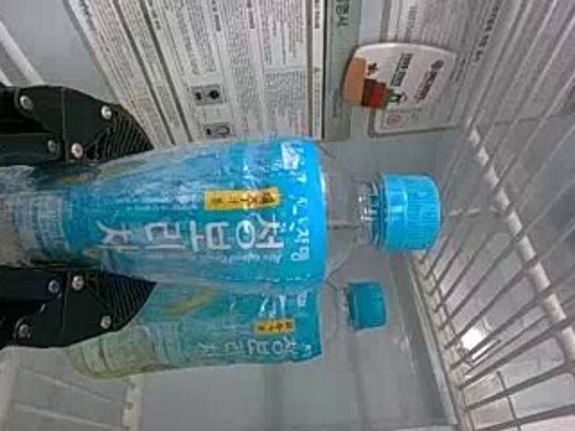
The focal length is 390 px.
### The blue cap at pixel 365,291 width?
2.2 centimeters.

